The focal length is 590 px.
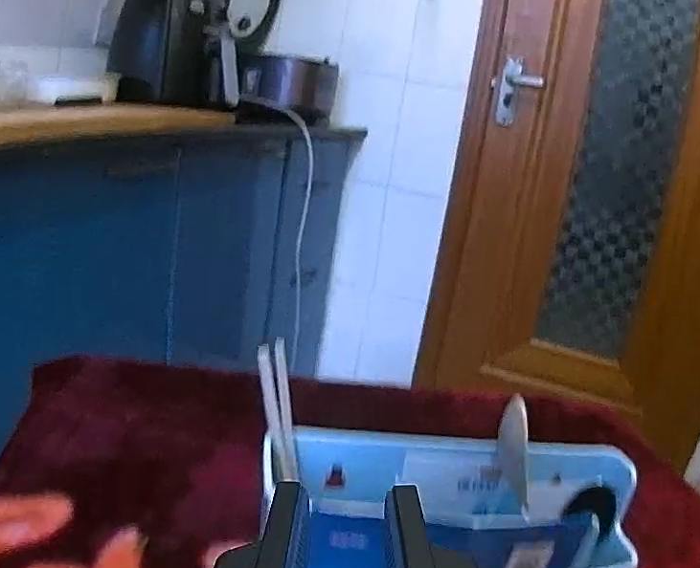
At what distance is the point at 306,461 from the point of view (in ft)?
0.90

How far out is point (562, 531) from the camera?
0.727ft

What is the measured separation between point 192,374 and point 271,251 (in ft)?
2.56

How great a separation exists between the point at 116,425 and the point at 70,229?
0.37 metres

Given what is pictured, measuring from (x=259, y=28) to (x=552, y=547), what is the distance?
5.159 feet

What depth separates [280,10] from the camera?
1577mm

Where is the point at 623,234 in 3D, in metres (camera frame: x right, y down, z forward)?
(0.702, -0.140, 1.408)

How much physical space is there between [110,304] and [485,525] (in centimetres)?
72.9

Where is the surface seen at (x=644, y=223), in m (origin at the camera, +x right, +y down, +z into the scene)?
(0.753, -0.171, 1.383)

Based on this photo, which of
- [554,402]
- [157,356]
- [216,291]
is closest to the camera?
[554,402]

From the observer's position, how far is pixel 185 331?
1.04 meters

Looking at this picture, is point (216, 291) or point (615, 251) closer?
point (216, 291)

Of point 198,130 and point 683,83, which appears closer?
point 198,130

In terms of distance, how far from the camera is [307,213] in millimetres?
1434

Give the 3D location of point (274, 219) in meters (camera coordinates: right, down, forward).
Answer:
(-0.163, -0.141, 1.271)

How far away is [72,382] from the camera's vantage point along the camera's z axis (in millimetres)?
472

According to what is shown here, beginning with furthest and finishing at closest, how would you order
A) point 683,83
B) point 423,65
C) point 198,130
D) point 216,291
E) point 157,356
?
point 423,65
point 683,83
point 216,291
point 157,356
point 198,130

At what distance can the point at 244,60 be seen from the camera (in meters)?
1.38

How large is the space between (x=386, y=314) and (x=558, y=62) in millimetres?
846

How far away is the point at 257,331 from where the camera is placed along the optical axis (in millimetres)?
1332

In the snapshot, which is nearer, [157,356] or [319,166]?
[157,356]

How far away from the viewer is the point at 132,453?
40.0 centimetres

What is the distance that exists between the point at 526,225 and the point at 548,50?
462mm
